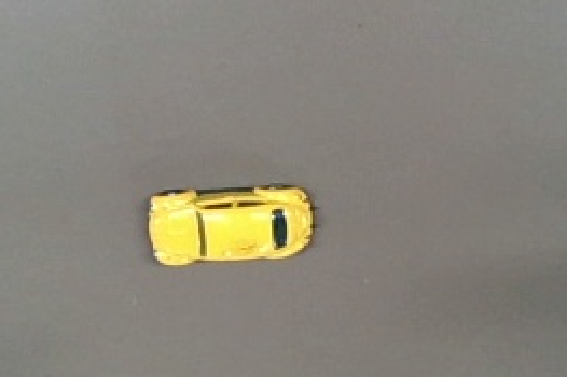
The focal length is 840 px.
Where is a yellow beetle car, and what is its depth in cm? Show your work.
Location: (195, 222)
Endpoints: (149, 228), (311, 221)
Size in pixels = √((311 − 149)² + (228 − 221)²) = 162 px
Actual size ≈ 10.3 cm
Distance from the camera = focal length × actual size ÷ size in pixels = 840 × 10.3 ÷ 162 = 53.4 cm
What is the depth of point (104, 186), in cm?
55.6
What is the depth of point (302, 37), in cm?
53.5
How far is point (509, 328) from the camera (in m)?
0.563
